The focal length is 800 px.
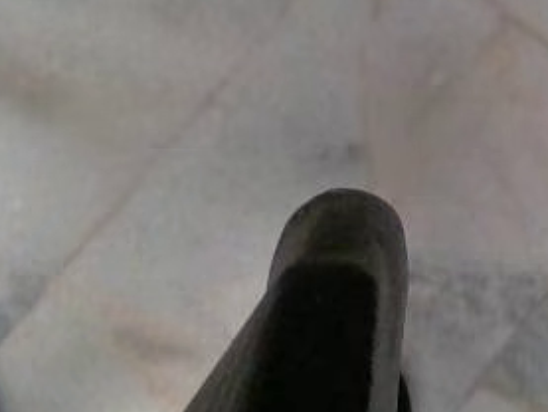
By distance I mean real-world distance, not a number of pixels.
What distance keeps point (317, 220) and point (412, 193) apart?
1.820ft

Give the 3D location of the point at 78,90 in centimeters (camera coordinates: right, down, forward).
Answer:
(-15.7, -9.5, 68.6)

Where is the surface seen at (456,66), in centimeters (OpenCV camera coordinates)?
(14.9, -11.5, 64.1)

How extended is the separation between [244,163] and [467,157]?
18.2cm

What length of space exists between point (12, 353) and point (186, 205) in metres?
0.179

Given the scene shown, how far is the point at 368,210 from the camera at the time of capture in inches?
3.97

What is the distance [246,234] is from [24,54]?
237 millimetres

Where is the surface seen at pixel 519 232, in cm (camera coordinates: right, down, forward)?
(19.7, 2.2, 62.6)

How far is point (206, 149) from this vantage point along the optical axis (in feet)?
2.187

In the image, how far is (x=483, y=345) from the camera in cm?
62.5

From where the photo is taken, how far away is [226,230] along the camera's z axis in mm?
660

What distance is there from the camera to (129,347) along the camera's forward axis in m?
0.666

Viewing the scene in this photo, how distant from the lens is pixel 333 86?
655 millimetres

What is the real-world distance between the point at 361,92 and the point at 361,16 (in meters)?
0.063

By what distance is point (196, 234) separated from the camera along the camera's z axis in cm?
66.4

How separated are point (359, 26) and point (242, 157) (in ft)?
0.472

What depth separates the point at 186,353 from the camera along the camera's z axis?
65.9 centimetres

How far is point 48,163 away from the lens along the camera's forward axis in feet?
2.251
